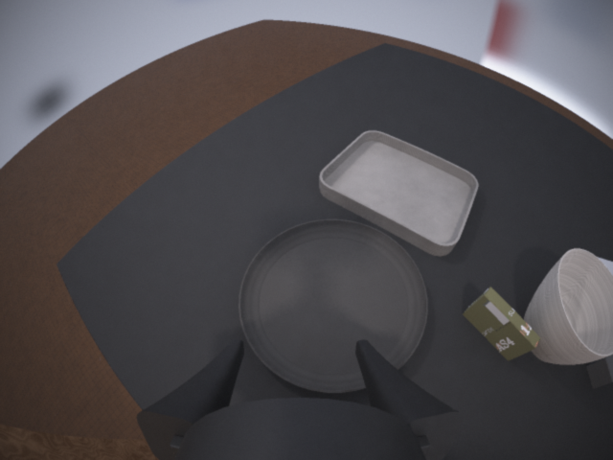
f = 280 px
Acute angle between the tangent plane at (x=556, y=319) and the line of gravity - 4°
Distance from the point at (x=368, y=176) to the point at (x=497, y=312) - 19 centimeters
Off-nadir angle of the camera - 37°
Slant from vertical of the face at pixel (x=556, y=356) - 14°
